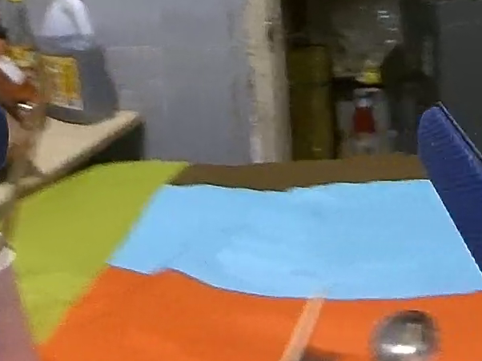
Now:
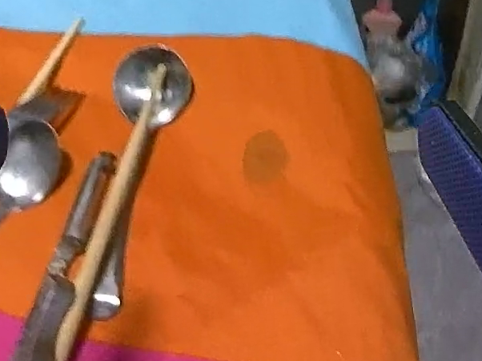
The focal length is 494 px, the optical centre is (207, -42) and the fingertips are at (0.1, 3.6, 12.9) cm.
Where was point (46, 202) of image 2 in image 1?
out of view
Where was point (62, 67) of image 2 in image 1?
[318, 331]
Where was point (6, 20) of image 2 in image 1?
[242, 284]
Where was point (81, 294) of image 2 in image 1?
out of view
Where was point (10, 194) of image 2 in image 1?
out of view
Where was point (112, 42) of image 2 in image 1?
[360, 307]
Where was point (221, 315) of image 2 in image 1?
out of view
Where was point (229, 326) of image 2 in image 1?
out of view
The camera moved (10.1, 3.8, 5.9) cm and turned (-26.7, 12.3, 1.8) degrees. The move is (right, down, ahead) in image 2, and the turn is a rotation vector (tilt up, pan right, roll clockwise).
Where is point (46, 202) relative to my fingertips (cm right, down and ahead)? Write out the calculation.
Same point in image 1: out of view, so can't triangulate
Depth ~ 20.1 cm
Right of the camera ~ -7.5 cm
Down from the camera ~ 11.4 cm
From the fingertips = (right, down, depth) - fingertips = (-7.5, 11.4, 20.1) - (0.1, 3.6, 12.9) = (-7.6, 7.8, 7.2) cm
Between the fingers? no
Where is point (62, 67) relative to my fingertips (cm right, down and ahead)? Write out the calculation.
Same point in image 1: (318, 331)
Lens distortion: too large to triangulate
Depth ~ 29.1 cm
Right of the camera ~ -8.9 cm
Down from the camera ~ 6.8 cm
From the fingertips = (right, down, depth) - fingertips = (-8.9, 6.8, 29.1) - (0.1, 3.6, 12.9) = (-9.0, 3.2, 16.2) cm
Between the fingers? no
